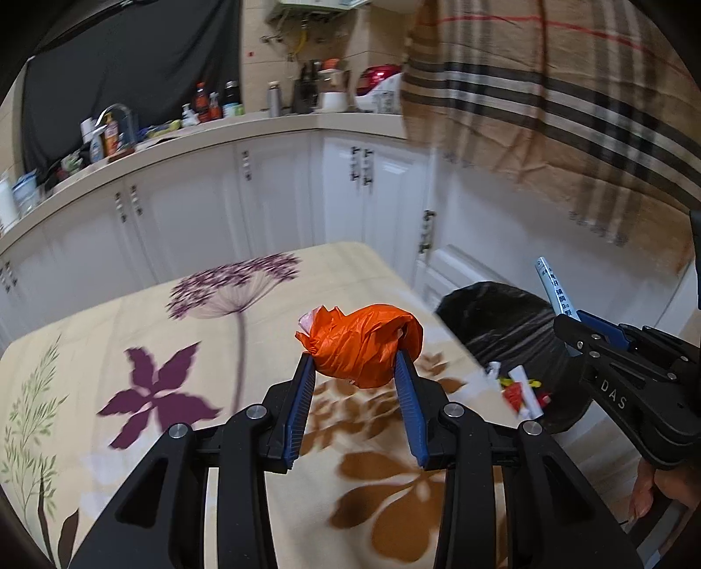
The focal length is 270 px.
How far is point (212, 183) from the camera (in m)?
0.82
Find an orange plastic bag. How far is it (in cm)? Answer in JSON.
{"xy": [356, 346], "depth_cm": 10.9}
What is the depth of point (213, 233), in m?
0.94
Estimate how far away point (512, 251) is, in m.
0.46
